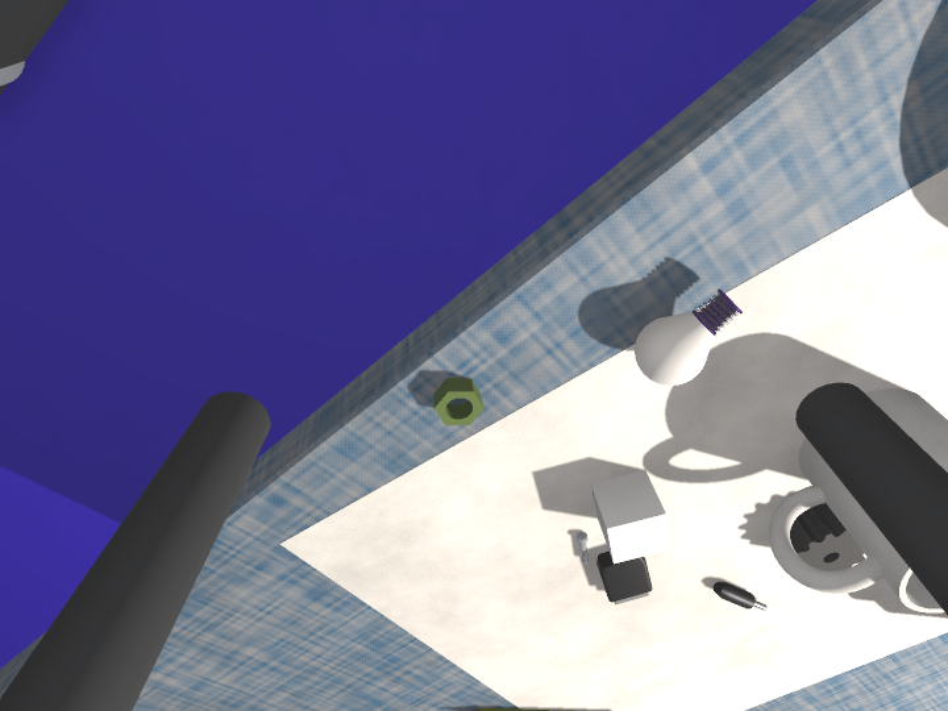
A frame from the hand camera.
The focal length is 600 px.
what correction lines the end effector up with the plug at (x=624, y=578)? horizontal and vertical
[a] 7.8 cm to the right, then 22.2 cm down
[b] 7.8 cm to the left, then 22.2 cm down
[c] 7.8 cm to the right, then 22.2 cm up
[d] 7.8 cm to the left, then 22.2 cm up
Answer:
a
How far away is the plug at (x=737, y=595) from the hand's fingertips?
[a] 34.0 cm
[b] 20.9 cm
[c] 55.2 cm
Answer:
a
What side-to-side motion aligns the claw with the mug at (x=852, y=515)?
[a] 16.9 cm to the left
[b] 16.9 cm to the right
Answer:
b
